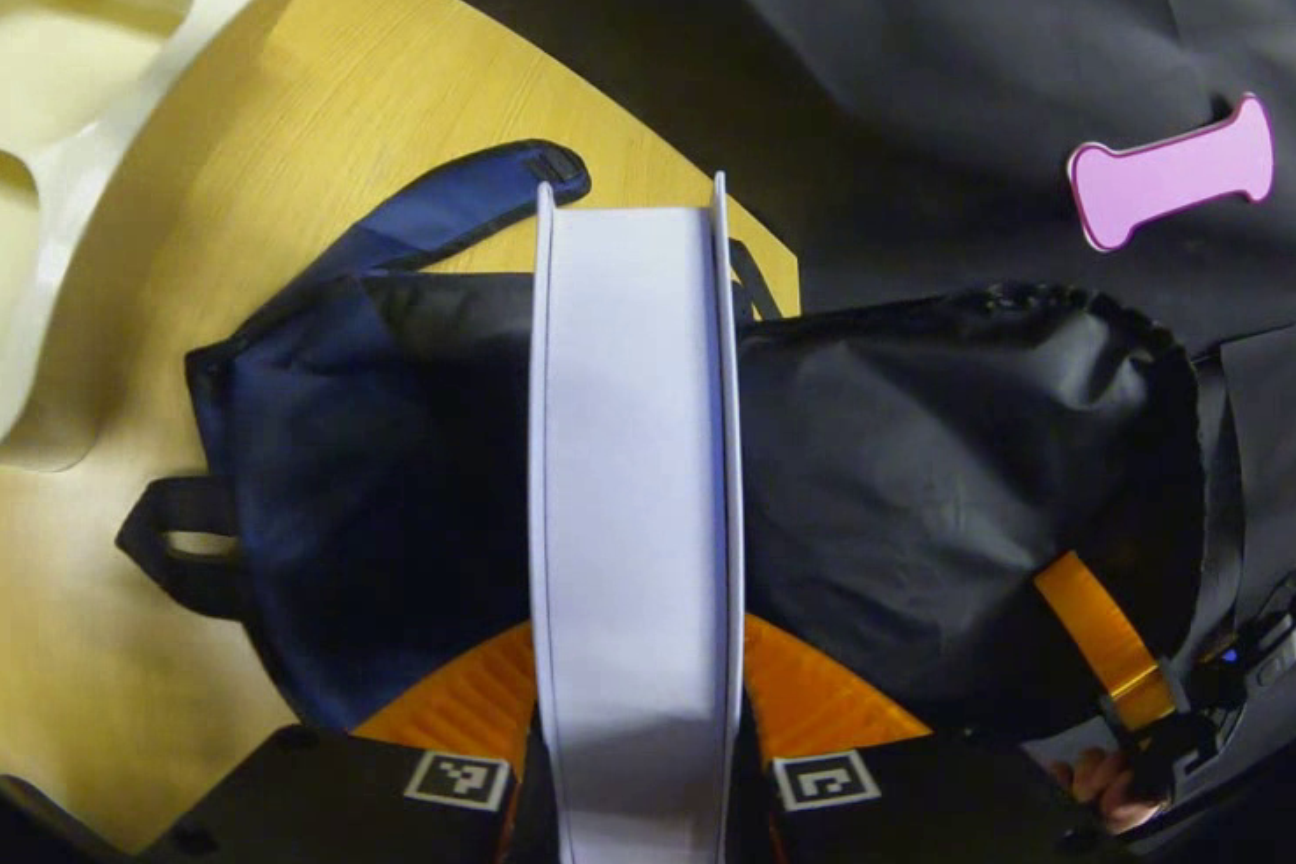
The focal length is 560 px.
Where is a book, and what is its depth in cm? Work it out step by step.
Pixel: (631, 480)
Edges: (529, 536), (742, 531)
Size in the image = √((742 - 529)² + (536 - 531)²) = 213 px
Actual size ≈ 4.0 cm
Distance from the camera = focal length · actual size / size in the image = 560 · 4.0 / 213 = 10.5 cm
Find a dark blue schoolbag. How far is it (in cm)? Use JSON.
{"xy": [360, 446], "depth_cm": 21.5}
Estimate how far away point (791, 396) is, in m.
0.23
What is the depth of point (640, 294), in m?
0.11
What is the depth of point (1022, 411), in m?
0.20
